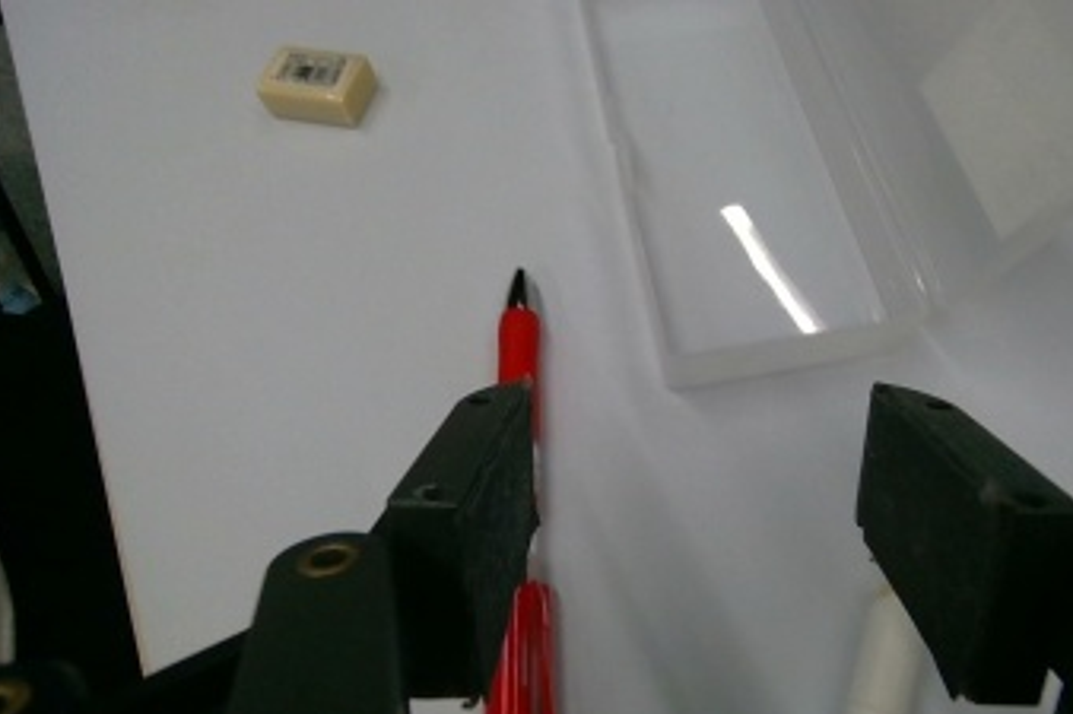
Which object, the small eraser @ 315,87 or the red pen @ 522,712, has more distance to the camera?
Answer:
The small eraser is further away.
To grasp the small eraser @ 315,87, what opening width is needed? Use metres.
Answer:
I'd say 0.024 m.
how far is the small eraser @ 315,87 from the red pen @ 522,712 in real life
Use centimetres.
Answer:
Roughly 20.6 cm.
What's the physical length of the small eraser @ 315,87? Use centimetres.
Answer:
Around 3.6 cm, longest side.
